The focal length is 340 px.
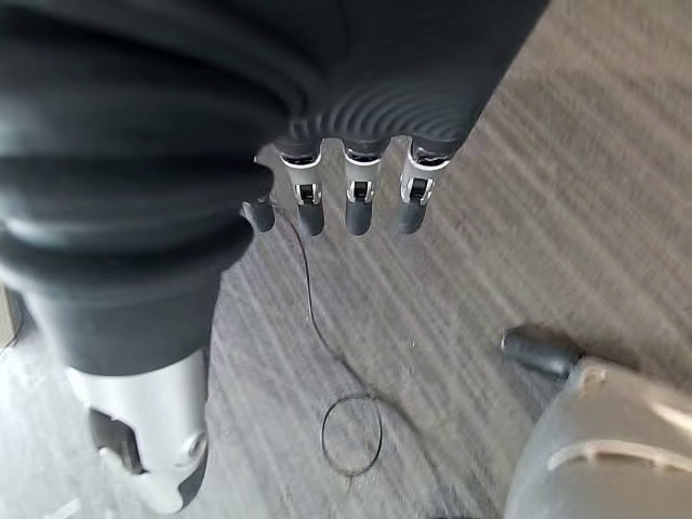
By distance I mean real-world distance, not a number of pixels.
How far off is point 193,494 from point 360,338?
0.507 m

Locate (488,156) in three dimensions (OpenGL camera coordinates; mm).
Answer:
(273, 206, -590)

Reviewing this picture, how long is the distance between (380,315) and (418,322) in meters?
0.070

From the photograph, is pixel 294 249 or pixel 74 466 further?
pixel 74 466

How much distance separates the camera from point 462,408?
56.7 cm

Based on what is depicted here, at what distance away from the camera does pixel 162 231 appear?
6.0 centimetres

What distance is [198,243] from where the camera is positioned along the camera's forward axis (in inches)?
2.60

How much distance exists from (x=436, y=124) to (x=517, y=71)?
66.1cm

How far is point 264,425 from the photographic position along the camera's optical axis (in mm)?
703

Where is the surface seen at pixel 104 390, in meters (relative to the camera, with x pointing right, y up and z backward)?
(-0.056, -0.028, -0.085)

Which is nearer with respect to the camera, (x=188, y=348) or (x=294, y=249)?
(x=188, y=348)

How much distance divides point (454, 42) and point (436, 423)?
2.017 feet

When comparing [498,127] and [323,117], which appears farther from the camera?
[498,127]

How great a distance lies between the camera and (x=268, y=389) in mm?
703

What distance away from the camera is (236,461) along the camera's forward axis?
731 millimetres

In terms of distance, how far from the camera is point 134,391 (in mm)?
89

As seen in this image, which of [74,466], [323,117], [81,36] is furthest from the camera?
[74,466]

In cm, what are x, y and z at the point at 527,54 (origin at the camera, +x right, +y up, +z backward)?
(33.5, 37.6, -57.9)

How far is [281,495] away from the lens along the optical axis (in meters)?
0.680

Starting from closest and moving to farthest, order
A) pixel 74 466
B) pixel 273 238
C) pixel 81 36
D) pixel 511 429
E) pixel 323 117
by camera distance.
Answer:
pixel 81 36 < pixel 323 117 < pixel 511 429 < pixel 273 238 < pixel 74 466

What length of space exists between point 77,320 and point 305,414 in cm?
65.6

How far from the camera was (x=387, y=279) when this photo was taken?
625 millimetres

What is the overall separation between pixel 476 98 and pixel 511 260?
1.818ft
